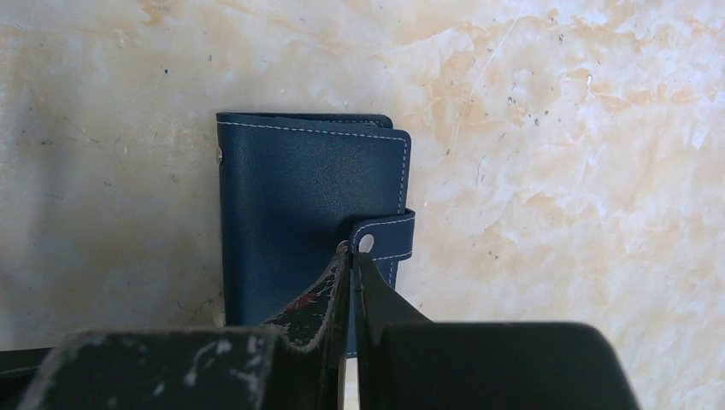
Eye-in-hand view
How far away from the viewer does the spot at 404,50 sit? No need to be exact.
I'd estimate 6 in.

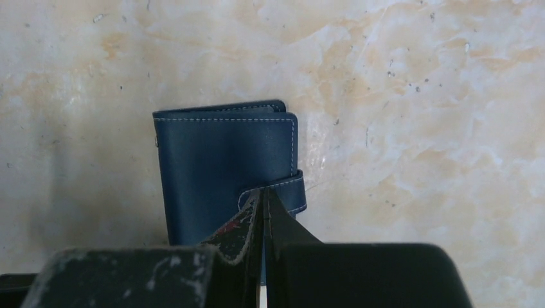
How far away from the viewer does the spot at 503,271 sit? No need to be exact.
I'd estimate 8 in.

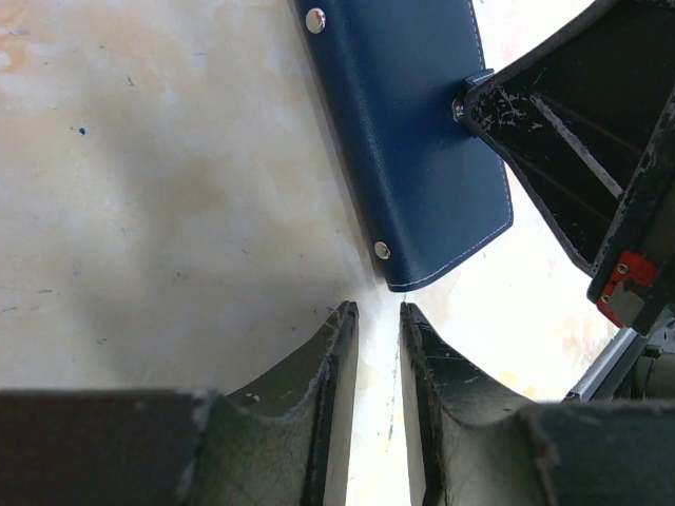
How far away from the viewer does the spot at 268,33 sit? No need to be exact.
I'd estimate 5 in.

